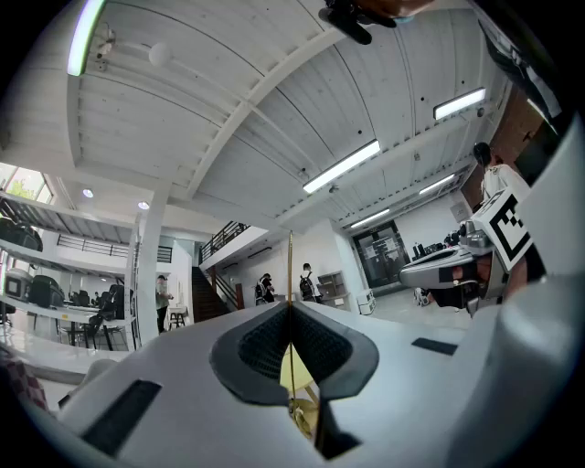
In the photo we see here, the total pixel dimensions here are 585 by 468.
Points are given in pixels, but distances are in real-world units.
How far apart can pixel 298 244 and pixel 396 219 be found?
4145 millimetres

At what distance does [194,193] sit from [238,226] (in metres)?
3.090

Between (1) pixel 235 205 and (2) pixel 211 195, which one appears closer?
(2) pixel 211 195

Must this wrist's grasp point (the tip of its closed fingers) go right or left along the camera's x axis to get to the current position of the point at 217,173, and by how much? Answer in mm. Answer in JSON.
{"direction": "left", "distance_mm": 1084}

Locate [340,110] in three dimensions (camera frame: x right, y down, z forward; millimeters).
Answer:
(622, -1512, 1275)

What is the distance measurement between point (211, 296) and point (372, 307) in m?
5.289

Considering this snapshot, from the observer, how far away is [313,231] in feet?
13.748

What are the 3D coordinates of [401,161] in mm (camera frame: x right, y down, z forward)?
(2376, -1548, 2225)

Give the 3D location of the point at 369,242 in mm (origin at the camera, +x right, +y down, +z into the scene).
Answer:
(3434, 353, 5377)

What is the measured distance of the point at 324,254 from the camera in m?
3.860

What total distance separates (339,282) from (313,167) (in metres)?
2.858

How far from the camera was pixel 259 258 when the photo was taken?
5419mm

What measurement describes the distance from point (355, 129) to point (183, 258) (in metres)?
4.986

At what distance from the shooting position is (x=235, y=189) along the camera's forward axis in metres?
2.246

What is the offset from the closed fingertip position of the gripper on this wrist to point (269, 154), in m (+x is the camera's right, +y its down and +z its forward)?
(-0.287, -1.168, 1.649)

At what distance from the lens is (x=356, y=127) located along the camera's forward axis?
1.509 metres

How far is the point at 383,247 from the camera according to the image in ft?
16.482

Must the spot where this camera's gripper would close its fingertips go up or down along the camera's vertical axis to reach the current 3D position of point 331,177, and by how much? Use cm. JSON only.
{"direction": "up", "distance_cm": 86.9}

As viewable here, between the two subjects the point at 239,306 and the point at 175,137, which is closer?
the point at 175,137

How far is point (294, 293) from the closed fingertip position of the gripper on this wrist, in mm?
4304

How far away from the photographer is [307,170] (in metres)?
2.170

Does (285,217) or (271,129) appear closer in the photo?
(271,129)

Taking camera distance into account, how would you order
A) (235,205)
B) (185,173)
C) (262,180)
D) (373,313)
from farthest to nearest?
(373,313)
(235,205)
(262,180)
(185,173)

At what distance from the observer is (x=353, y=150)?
6.212 feet

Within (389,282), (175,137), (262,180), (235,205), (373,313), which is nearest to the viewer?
(175,137)

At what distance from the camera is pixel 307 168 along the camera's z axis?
213.9 cm

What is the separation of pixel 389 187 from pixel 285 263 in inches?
154.52
